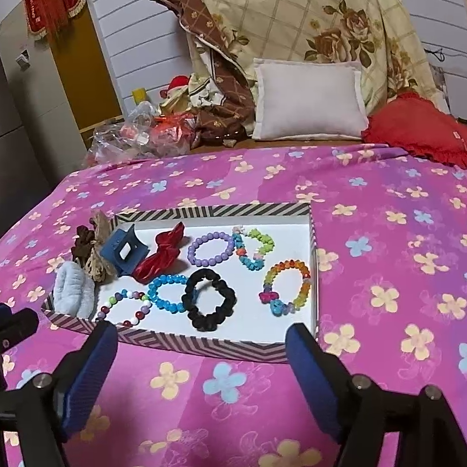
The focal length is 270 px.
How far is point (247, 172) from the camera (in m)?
0.573
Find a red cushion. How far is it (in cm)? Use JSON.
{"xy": [409, 123], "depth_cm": 51.5}
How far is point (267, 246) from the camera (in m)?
0.351
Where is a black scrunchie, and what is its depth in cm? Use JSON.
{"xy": [205, 323], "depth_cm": 27.5}
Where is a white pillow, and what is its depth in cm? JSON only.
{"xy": [306, 100], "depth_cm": 76.9}
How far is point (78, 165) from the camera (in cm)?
160.4
